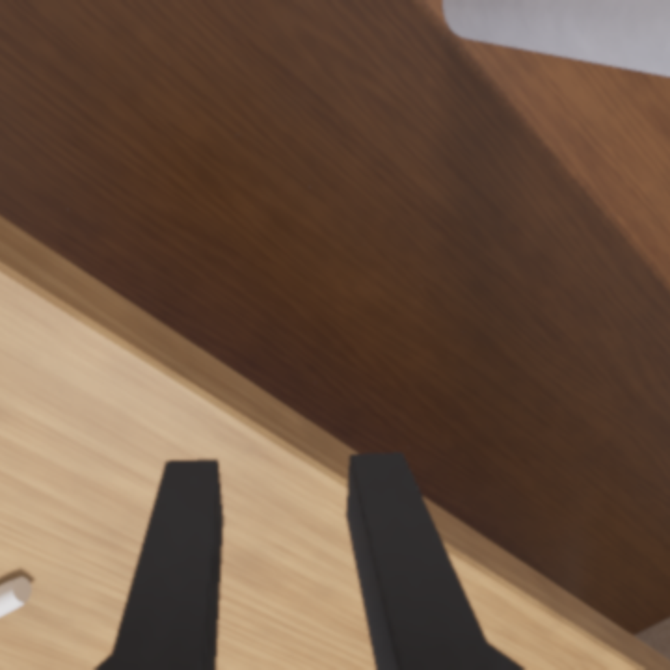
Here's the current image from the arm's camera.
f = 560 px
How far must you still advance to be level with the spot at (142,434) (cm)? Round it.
10 centimeters
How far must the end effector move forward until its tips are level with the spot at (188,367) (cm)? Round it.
11 centimeters
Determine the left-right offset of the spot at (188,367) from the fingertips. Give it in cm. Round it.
3 centimeters to the left
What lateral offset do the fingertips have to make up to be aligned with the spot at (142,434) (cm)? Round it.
5 centimeters to the left
